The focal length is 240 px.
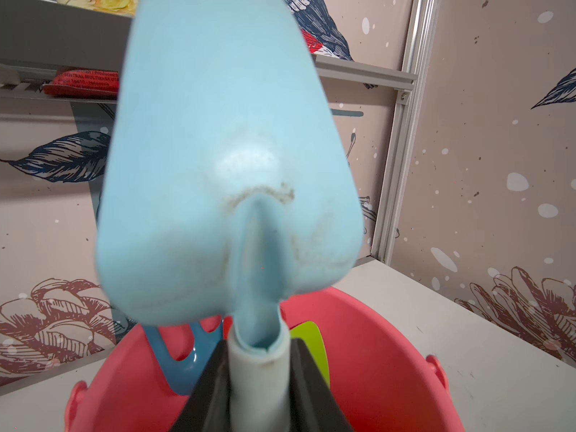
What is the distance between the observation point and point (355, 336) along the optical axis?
0.212 m

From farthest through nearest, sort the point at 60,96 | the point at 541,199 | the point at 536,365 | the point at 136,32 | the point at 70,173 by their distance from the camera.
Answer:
1. the point at 541,199
2. the point at 536,365
3. the point at 70,173
4. the point at 60,96
5. the point at 136,32

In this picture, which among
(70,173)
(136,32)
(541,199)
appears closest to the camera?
(136,32)

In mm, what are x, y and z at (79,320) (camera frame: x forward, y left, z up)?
(351, 330, -155)

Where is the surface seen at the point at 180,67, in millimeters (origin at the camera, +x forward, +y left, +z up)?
(59, 28, 36)

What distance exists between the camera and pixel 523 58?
46.4cm

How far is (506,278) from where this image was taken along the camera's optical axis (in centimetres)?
53.9

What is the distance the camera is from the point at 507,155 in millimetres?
503

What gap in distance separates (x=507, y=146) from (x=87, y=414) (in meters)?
0.678

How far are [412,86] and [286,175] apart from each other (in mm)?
650

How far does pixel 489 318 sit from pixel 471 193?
0.254 m

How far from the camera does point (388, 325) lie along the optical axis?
0.198 m

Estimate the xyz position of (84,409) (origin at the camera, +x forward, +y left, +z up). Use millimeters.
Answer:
(120, 109, -97)

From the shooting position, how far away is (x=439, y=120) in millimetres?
583

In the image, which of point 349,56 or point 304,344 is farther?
point 349,56

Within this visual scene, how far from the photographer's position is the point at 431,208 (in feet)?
2.060

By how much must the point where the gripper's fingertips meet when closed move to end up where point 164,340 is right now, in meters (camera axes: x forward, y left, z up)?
(0.084, 0.085, -0.041)

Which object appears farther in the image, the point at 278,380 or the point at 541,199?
the point at 541,199

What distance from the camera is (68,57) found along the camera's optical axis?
156 millimetres

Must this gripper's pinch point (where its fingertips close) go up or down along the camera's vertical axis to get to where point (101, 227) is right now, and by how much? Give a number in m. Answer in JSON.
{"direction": "up", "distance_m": 0.046}

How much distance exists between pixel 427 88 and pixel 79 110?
0.681 meters

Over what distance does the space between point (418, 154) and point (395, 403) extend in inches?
22.84

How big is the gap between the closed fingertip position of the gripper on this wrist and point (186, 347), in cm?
13.4

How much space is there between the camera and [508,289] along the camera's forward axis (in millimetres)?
538

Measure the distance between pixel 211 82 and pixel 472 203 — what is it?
2.119ft

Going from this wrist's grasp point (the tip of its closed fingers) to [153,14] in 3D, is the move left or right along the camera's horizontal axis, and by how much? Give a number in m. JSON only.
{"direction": "left", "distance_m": 0.026}

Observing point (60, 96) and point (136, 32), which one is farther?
point (60, 96)
